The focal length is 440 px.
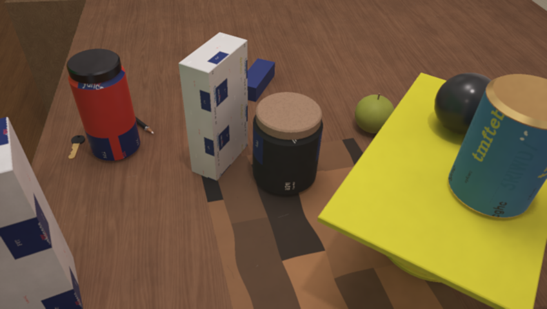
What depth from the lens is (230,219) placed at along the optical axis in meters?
0.551

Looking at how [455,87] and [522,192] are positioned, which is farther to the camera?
[455,87]

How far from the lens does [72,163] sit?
61.5cm

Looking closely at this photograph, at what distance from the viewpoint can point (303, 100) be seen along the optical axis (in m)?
0.555

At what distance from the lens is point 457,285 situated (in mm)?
348

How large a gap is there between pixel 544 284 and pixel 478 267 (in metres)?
0.204

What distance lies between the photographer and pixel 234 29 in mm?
925

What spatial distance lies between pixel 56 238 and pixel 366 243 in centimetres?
29.1

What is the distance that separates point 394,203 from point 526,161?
0.371 ft

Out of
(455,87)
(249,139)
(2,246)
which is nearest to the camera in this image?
(2,246)

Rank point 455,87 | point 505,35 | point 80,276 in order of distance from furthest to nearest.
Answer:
point 505,35, point 80,276, point 455,87

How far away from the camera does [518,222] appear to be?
397 millimetres

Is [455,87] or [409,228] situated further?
[455,87]

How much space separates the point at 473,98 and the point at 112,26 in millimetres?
744

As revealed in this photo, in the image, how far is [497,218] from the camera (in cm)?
39.9

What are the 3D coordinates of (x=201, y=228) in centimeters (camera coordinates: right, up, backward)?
(-8.8, -9.0, -54.0)

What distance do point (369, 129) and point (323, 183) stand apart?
0.409ft

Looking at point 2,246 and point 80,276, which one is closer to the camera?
point 2,246

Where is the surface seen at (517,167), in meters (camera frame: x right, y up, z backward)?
(0.195, -0.010, -0.354)

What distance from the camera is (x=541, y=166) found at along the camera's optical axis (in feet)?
1.153

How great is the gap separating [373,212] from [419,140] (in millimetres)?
124

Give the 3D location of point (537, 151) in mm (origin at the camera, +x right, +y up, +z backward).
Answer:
(203, 2, -340)

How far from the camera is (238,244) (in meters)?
0.524
